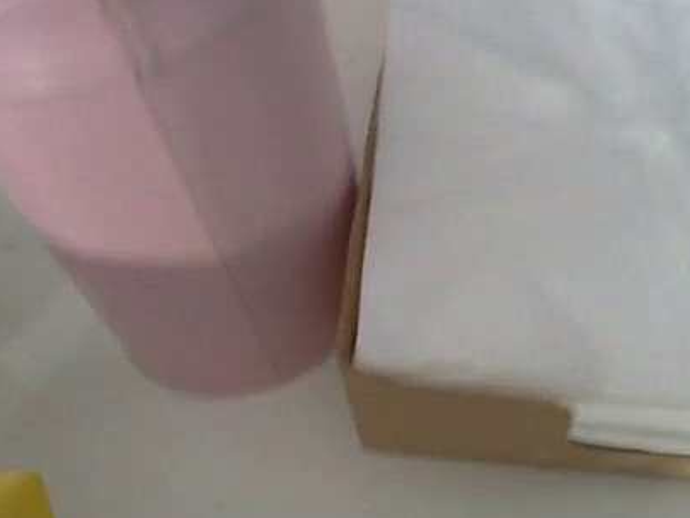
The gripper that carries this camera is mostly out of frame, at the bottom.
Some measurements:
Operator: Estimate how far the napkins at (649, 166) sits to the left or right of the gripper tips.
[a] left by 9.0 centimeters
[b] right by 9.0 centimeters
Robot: b
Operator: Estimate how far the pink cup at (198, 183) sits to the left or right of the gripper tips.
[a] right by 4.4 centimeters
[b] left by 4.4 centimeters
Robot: b
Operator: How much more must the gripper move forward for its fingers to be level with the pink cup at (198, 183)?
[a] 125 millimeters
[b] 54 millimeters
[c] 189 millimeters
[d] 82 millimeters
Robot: d
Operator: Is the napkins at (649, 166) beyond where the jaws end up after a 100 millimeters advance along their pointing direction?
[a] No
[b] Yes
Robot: b
